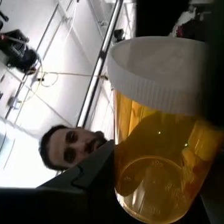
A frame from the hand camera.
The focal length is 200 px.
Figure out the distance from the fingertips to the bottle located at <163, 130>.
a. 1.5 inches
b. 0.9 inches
a
